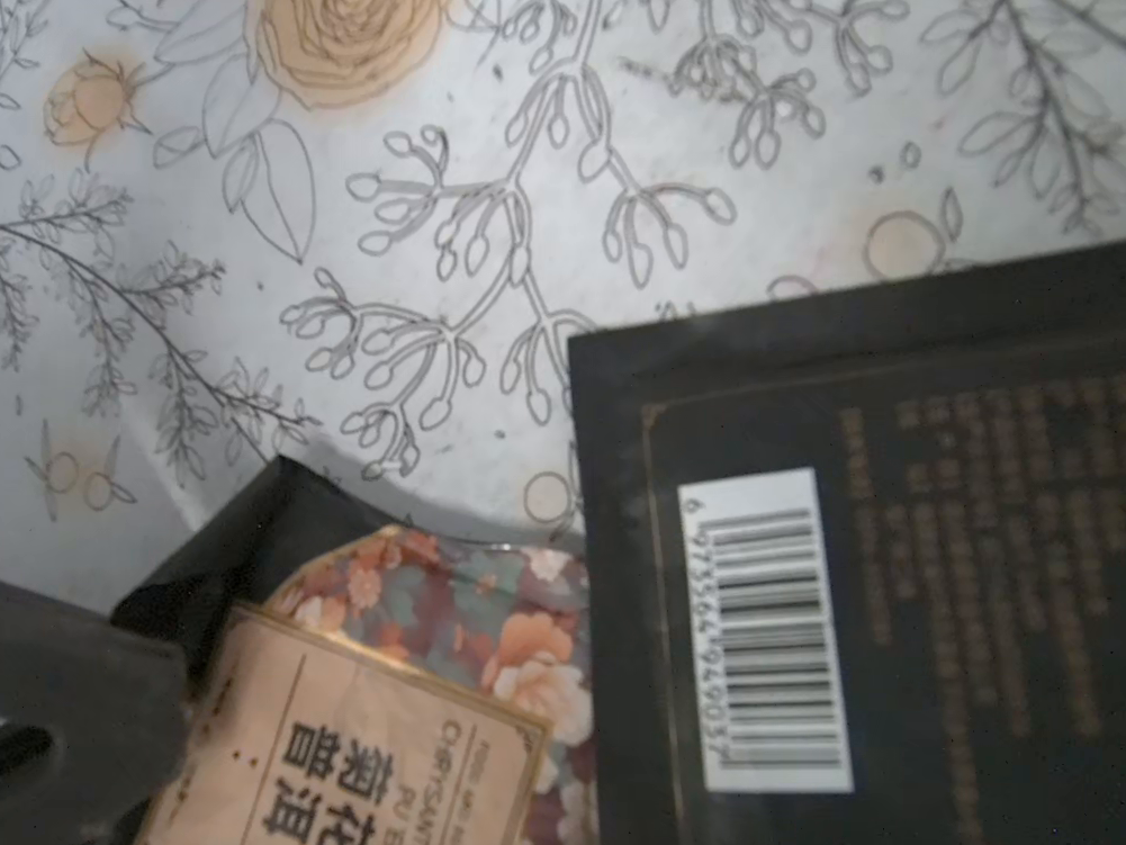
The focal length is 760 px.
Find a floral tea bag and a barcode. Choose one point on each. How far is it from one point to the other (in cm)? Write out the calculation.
Floral tea bag: at (386, 736), depth ~ 10.2 cm
Barcode: at (768, 636), depth ~ 9.3 cm
Difference across the image ~ 5.0 cm
Depth difference = 10.2 - 9.3 = 0.9 cm
Straight-line distance = sqrt(difference across the image**2 + depth difference**2) = sqrt(5.0**2 + 0.9**2) = 5.1 cm
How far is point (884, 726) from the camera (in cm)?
8.6
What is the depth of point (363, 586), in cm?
10.6
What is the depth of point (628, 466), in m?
0.10
